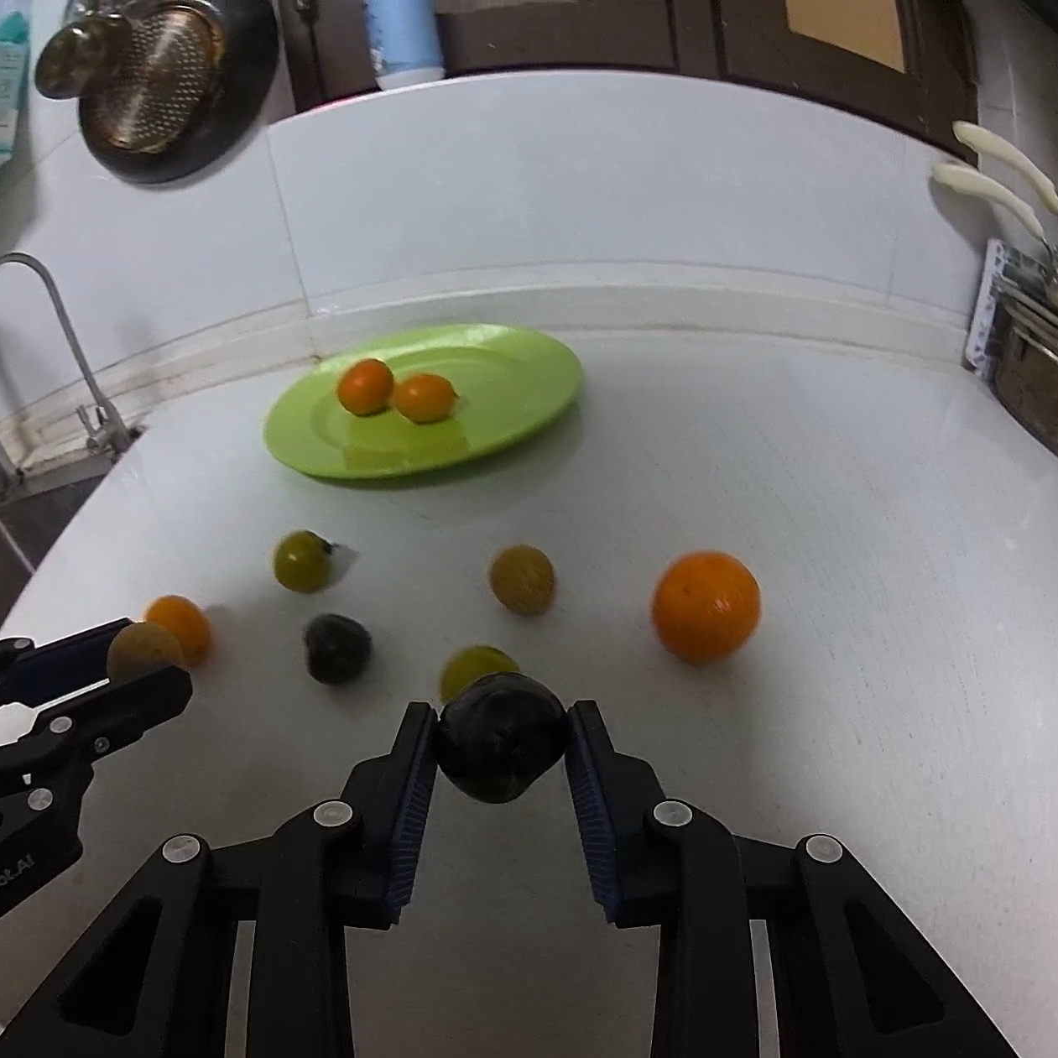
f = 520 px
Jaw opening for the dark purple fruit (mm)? 30 millimetres
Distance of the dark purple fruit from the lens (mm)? 104 millimetres
